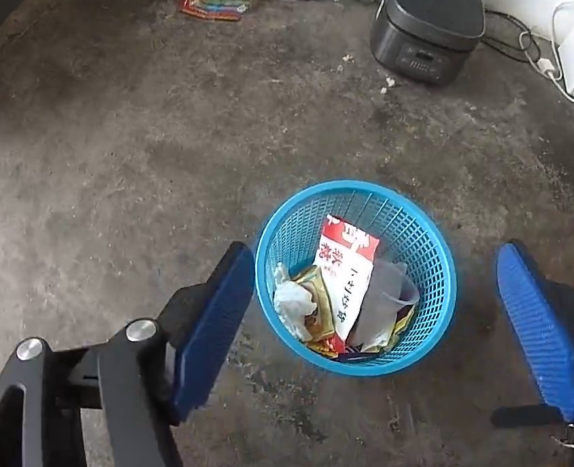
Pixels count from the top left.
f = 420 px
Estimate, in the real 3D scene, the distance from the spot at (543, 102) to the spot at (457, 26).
44.2 centimeters
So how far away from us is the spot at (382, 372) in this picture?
45.8 centimeters
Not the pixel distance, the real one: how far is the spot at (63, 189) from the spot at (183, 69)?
37.3 centimeters
